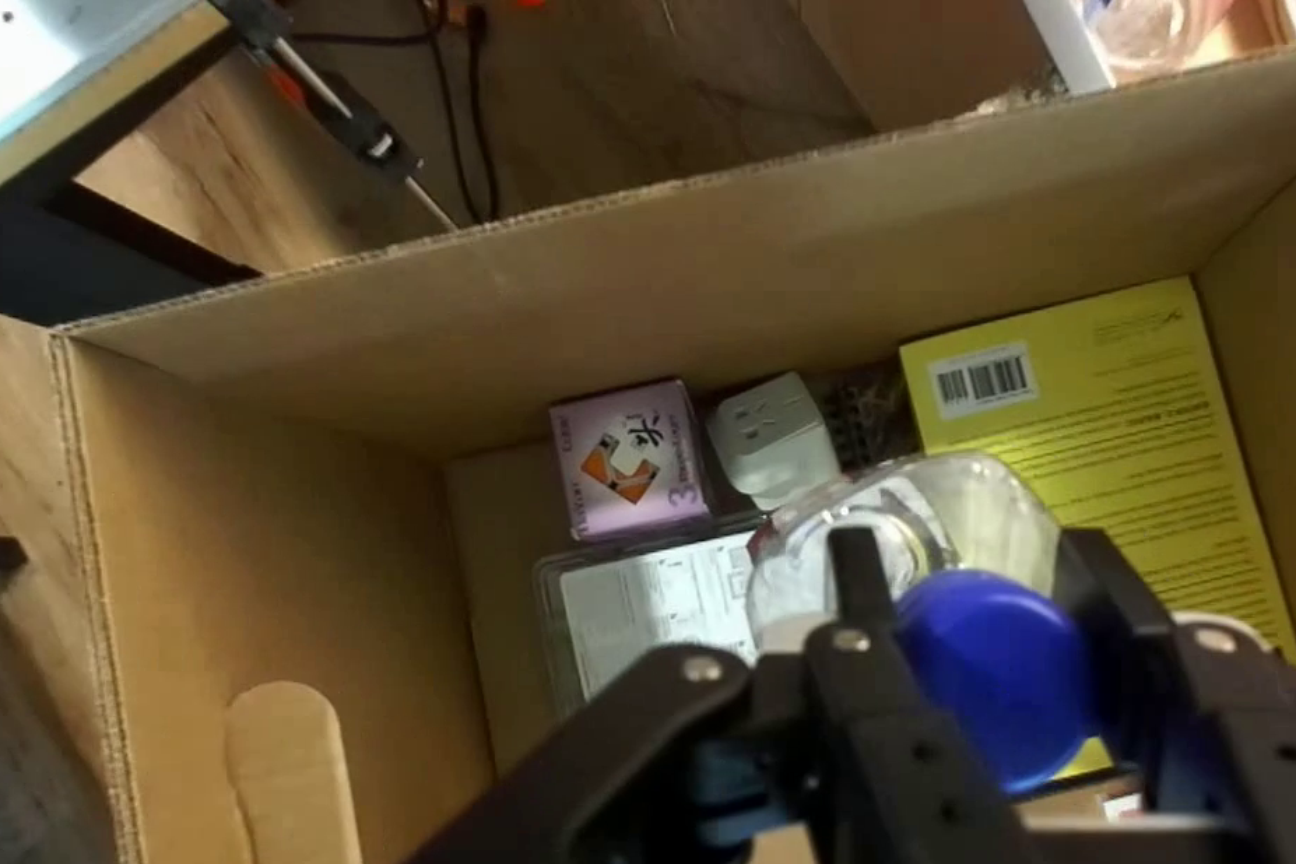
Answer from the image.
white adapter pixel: (771, 436)
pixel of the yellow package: (1106, 404)
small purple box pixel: (632, 462)
